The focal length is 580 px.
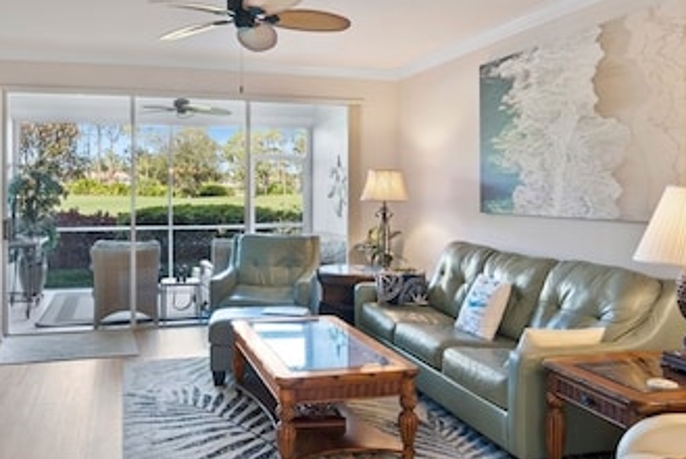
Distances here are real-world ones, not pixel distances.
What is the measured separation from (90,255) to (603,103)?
4.56 m

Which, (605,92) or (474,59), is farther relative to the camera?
(474,59)

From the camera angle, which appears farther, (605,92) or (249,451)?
(605,92)

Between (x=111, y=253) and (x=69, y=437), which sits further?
(x=111, y=253)

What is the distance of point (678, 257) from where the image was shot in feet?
8.53

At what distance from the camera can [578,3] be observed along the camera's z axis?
4.00 metres

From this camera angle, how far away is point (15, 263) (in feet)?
17.3

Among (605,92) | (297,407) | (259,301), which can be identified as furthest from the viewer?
(259,301)

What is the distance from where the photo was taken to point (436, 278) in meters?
4.96

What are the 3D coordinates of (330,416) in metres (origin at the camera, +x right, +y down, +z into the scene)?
(-0.10, 1.04, 3.38)

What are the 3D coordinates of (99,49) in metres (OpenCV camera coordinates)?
(-2.23, -1.65, 4.96)

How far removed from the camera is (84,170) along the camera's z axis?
5.45m

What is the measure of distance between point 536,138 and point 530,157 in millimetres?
142

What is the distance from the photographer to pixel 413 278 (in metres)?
4.76

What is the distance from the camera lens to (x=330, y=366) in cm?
308

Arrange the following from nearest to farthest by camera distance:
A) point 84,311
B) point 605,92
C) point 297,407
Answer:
point 297,407 < point 605,92 < point 84,311

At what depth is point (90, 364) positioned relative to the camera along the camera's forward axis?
179 inches

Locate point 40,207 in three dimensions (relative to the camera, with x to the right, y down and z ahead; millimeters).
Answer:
(-2961, -214, 5324)

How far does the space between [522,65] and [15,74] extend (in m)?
4.33

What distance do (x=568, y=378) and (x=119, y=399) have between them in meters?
2.73

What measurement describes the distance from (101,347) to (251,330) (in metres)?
1.99

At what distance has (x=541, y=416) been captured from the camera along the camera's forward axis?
2.99 metres

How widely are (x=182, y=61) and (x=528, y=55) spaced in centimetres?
305
